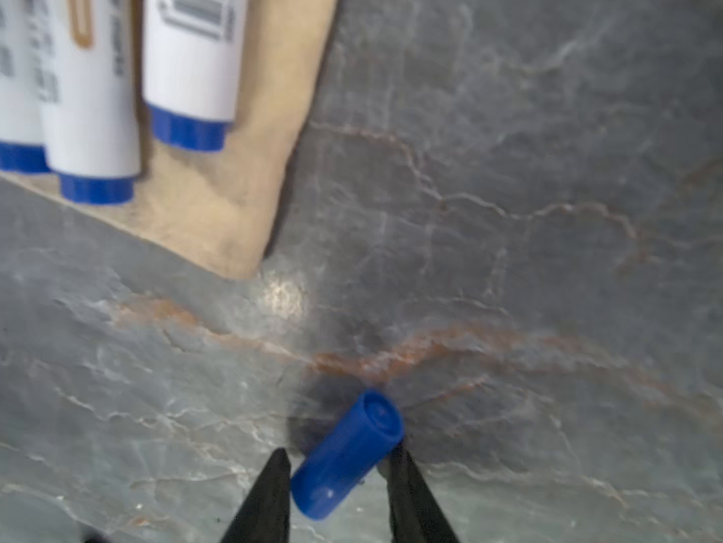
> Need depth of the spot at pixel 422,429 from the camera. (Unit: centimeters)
about 9.1 cm
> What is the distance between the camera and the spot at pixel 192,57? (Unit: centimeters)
about 4.9 cm
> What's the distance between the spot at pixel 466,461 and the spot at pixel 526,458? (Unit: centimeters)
about 1.5 cm
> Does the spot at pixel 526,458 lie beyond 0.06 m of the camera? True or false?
true
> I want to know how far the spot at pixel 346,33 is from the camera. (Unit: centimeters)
about 6.1 cm
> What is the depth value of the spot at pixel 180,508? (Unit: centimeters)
about 11.5 cm
